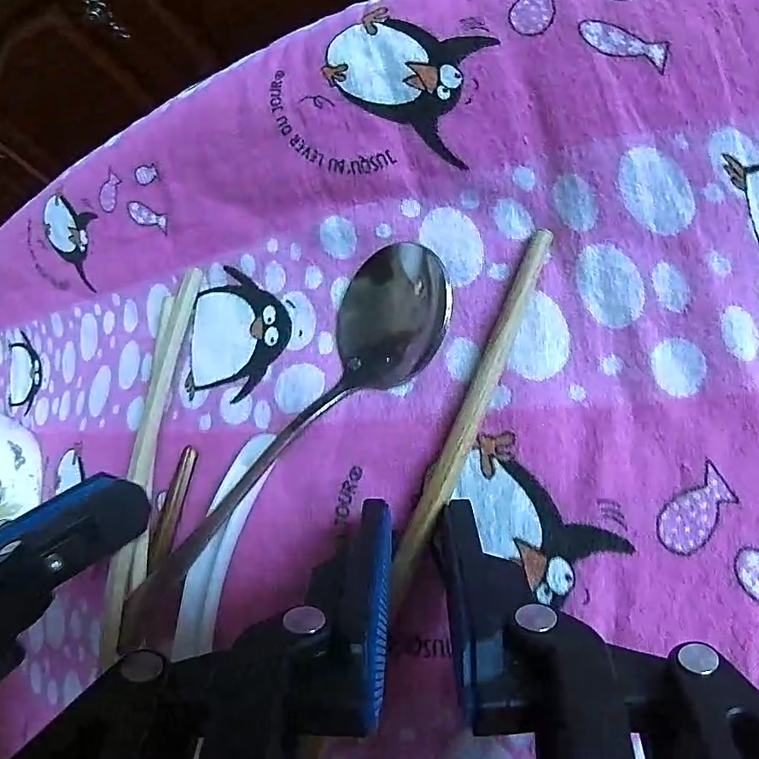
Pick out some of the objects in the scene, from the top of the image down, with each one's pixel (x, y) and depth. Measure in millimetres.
1. metal spoon: [393, 318], 148 mm
2. white plastic utensil: [204, 583], 141 mm

